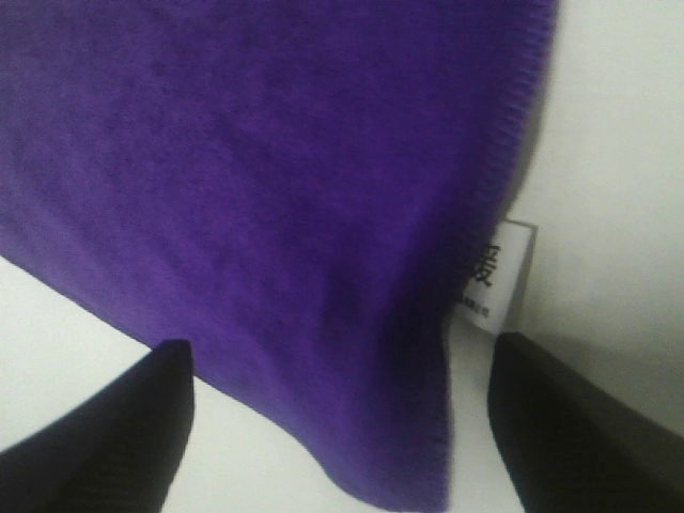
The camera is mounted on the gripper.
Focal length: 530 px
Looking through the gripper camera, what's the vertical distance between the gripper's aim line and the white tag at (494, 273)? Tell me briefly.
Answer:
0.026 m up in the tool frame.
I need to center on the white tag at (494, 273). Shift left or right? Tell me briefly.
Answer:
From what I can see, right.
